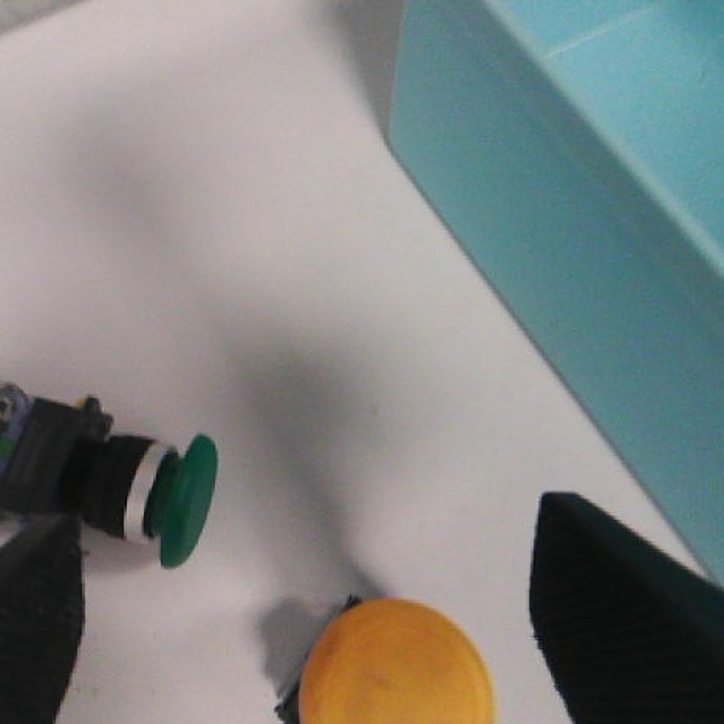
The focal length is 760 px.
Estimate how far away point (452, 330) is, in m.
0.27
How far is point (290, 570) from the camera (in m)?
0.23
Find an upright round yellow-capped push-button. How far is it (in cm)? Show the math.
Position in the image: (398, 675)
Endpoints: (300, 669), (488, 669)
Size in the image = 488 - 300 = 188 px
Physical size ≈ 3.8 cm
Distance from the camera = focal length · physical size / size in the image = 760 · 3.8 / 188 = 15.4 cm
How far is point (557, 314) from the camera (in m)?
0.24
